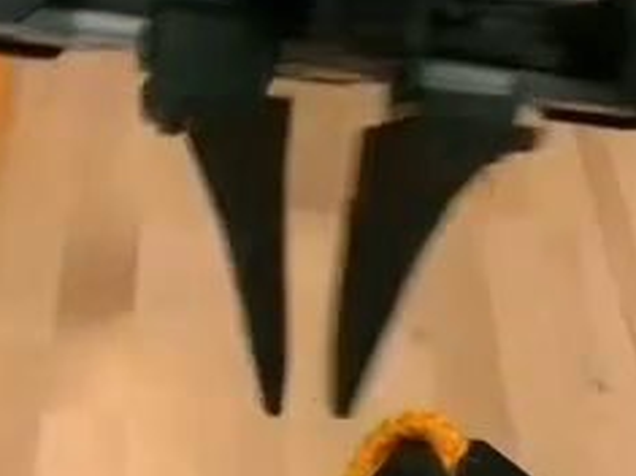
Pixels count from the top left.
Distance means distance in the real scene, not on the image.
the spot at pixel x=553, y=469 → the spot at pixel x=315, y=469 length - 14 centimetres
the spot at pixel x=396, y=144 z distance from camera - 20 centimetres
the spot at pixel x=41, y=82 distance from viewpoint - 68 centimetres
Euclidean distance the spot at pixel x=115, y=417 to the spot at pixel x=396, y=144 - 36 centimetres
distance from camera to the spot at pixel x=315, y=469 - 50 centimetres
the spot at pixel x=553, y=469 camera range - 51 centimetres
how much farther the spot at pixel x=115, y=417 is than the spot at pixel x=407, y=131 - 31 centimetres
